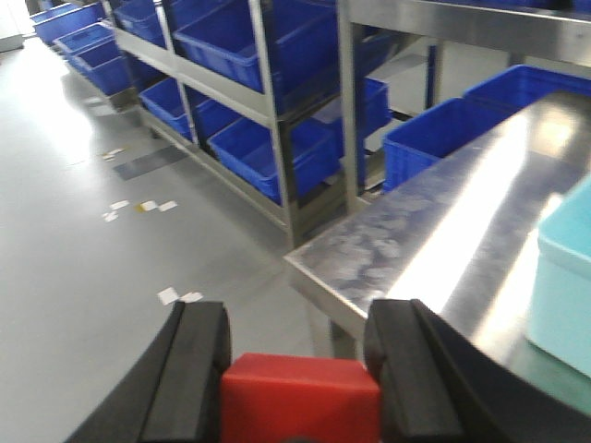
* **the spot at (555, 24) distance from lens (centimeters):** 67
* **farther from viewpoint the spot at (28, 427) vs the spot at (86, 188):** spot at (86, 188)
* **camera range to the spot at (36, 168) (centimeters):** 230
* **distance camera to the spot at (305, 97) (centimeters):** 133
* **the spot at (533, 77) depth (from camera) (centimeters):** 142
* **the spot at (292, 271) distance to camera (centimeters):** 46
